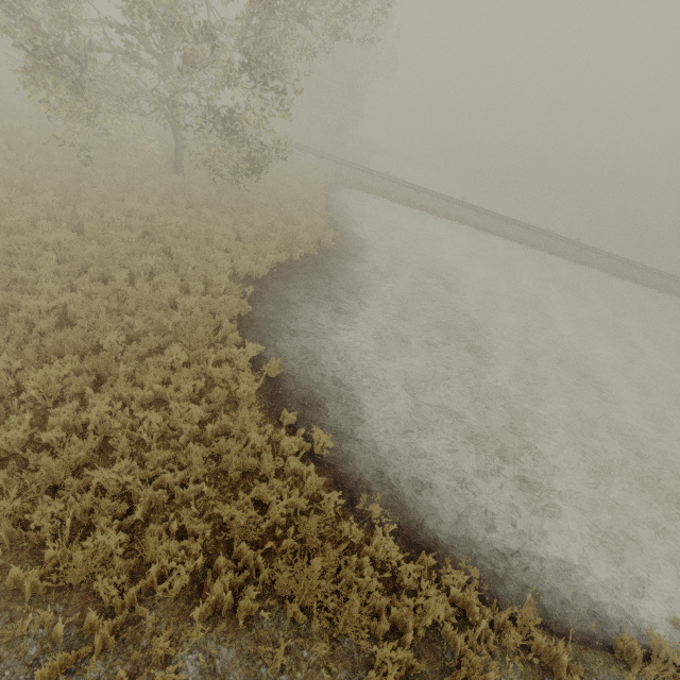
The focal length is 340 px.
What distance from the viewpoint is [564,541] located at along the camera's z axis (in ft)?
23.7

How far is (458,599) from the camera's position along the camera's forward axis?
5.36 m

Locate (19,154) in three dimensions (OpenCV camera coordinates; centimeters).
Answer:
(-1212, -702, 1287)

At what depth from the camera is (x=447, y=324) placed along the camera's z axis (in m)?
13.3

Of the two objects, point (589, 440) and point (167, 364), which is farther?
point (589, 440)

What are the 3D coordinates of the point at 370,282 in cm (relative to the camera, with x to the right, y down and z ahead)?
(124, -238, 1395)

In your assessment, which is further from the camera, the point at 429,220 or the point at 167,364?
the point at 429,220

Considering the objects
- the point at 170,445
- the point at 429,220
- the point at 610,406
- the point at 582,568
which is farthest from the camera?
the point at 429,220

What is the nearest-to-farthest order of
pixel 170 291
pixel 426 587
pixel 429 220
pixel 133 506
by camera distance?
pixel 133 506
pixel 426 587
pixel 170 291
pixel 429 220

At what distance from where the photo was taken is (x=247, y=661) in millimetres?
4105

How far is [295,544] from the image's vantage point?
5246 mm

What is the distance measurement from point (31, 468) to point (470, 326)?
44.0ft

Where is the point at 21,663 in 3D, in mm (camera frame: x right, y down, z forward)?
(-3353, 3409, 3582)

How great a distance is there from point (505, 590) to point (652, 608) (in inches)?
134

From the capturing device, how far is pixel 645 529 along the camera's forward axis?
8.27m

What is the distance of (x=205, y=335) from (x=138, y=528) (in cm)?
409

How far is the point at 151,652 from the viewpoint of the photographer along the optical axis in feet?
12.8

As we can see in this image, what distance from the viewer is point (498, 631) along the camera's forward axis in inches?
208

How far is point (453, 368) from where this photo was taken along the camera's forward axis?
1108 centimetres

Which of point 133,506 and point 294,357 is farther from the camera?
point 294,357

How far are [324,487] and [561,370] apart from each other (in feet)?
38.1

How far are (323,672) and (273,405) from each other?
14.4 feet
